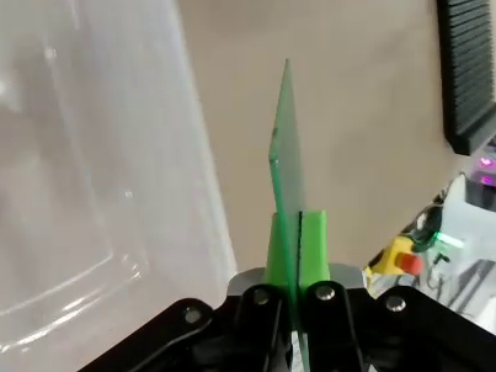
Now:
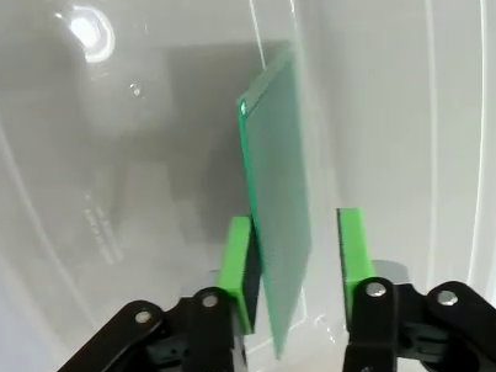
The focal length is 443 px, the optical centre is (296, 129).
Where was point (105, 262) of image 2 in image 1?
out of view
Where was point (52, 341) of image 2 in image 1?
out of view
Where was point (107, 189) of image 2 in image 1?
out of view
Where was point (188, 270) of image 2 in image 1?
[9, 206]
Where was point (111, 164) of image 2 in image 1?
out of view
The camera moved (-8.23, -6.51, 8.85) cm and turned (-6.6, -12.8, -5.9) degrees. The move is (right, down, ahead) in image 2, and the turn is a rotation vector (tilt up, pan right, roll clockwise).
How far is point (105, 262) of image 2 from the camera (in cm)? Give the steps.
Same point in image 1: out of view, so can't triangulate
Estimated depth ≈ 18.0 cm
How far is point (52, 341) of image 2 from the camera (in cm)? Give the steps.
Same point in image 1: out of view, so can't triangulate
Estimated depth ≈ 17.4 cm
